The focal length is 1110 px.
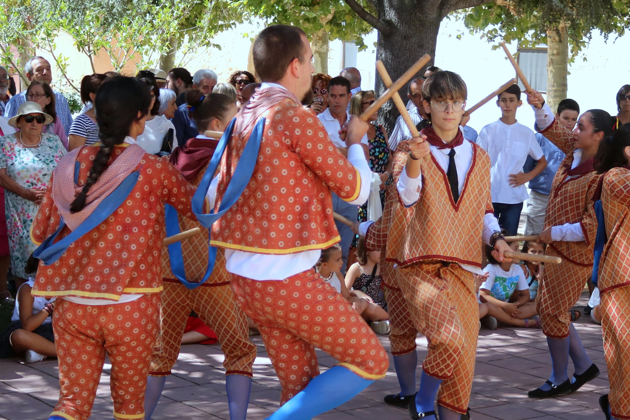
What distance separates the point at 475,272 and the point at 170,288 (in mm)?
1425

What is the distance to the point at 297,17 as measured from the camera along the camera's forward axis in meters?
14.8

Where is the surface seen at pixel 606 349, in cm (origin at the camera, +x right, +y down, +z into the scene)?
(143, 68, 531)

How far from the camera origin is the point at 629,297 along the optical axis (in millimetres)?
5160

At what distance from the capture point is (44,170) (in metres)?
8.49

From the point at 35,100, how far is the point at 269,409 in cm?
406

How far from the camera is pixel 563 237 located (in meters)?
5.82

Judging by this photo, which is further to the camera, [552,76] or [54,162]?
[552,76]

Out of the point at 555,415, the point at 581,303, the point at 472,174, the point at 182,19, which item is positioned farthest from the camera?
the point at 182,19

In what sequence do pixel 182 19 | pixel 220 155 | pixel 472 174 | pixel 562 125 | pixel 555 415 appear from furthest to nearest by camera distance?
1. pixel 182 19
2. pixel 562 125
3. pixel 555 415
4. pixel 472 174
5. pixel 220 155

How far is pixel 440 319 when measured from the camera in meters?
4.86

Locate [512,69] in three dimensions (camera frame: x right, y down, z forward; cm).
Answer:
(507, -362, 2833)

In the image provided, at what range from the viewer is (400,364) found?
614 centimetres

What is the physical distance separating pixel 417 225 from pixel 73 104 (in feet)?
77.7

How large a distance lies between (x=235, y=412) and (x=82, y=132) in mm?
2953

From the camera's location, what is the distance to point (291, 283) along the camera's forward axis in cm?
402

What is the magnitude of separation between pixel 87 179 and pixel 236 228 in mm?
675

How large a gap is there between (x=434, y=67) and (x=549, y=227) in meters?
1.12

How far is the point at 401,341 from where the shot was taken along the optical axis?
237 inches

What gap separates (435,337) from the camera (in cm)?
486

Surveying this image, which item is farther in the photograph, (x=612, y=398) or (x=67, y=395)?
(x=612, y=398)

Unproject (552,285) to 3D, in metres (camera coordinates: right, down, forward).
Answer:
(1.35, 0.43, 6.23)

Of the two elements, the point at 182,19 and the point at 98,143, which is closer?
the point at 98,143
